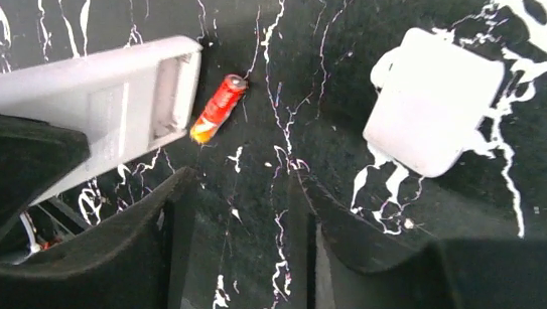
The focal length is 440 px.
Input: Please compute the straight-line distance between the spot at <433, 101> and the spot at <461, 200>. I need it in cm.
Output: 4.2
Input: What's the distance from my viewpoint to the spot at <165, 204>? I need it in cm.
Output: 10.8
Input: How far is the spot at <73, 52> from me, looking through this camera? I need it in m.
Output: 0.280
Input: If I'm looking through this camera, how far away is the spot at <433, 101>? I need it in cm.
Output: 15.8
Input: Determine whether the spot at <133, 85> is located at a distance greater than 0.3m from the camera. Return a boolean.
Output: False
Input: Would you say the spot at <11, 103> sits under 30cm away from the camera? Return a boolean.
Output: True
